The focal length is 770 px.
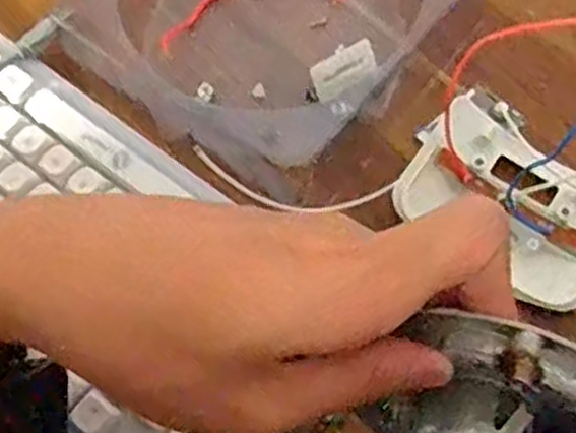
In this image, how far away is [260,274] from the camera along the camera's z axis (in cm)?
20.5

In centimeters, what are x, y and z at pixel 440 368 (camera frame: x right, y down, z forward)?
(4.8, 4.8, 24.1)

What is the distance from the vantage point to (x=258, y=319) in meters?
0.202

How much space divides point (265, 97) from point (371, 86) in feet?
0.181

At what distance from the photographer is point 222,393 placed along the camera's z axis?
0.207m

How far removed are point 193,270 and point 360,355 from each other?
5.8cm

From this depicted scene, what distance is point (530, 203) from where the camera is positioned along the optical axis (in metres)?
0.362

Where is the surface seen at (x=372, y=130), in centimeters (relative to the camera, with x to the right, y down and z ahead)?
(4.3, -4.4, 40.1)

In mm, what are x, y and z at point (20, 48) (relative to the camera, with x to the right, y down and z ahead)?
(-141, -89, 409)

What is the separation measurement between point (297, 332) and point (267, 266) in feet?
0.063

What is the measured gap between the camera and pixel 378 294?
207mm

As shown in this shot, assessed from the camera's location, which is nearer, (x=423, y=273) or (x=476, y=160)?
(x=423, y=273)

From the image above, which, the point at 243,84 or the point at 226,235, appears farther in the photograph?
the point at 243,84

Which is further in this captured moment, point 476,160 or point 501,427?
point 476,160

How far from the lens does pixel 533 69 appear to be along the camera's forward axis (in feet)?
1.293

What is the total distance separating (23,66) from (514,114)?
0.254 m

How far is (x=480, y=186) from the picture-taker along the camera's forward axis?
1.215ft

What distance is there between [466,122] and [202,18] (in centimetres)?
15.6

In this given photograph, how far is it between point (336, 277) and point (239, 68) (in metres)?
0.234

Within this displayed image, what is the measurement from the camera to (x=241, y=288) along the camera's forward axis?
0.670 feet

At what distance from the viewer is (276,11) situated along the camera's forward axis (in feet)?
1.434

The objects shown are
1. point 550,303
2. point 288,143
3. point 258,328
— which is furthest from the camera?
point 288,143

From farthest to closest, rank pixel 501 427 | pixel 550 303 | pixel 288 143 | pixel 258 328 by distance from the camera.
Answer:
pixel 288 143, pixel 550 303, pixel 501 427, pixel 258 328
